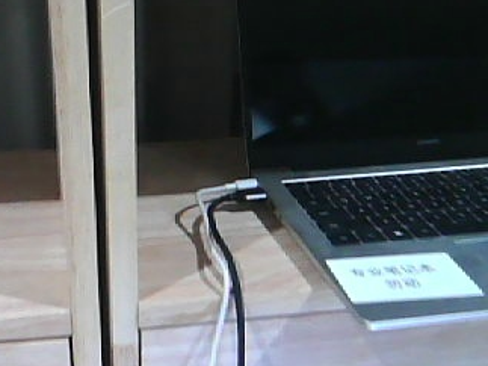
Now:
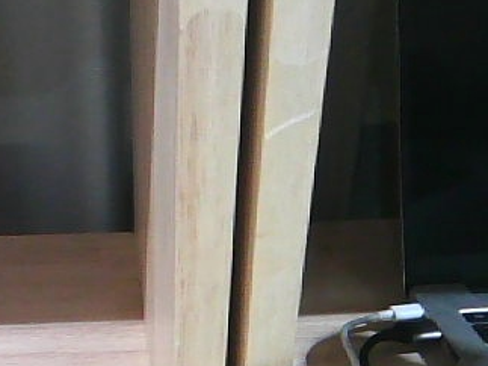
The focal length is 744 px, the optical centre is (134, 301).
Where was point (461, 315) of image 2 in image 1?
[282, 184]
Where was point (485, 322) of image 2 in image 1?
[298, 187]
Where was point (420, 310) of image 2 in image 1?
[255, 183]
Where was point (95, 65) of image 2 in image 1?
[21, 21]
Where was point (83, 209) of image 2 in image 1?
[17, 141]
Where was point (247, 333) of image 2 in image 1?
[103, 150]
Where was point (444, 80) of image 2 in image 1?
[270, 19]
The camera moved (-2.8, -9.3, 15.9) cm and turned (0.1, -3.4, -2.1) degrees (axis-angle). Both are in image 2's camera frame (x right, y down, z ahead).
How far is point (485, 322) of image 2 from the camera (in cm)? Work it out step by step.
Same point in image 1: (298, 187)
Lens distortion: small
Corrected for the turn = (298, 187) rotated by (-0.1, 3.4, 2.1) degrees = (349, 194)
Disparity in x = 349 − 485 = -136 px
Pixels from centre = 349 − 134 = 215 px
Depth = (focal length × move right − pixels from centre × move ahead) ÷ disparity = (744 × (-2.8) − 215 × 15.9) ÷ (-136) = (-2083.2 − 3418.5) ÷ (-136) = -5501.7 ÷ (-136) = 40.5 cm
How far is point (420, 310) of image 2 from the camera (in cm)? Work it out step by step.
Same point in image 1: (255, 183)
Lens distortion: small
Corrected for the turn = (255, 183) rotated by (-0.1, 3.4, 2.1) degrees = (305, 188)
Disparity in y = 188 − 310 = -122 px
Pixels from centre = 188 − 301 = -113 px
Depth = (focal length × move down − pixels from centre × move ahead) ÷ disparity = (744 × (-9.3) − (-113) × 15.9) ÷ (-122) = (-6919.2 − (-1796.7)) ÷ (-122) = -5122.5 ÷ (-122) = 42.0 cm
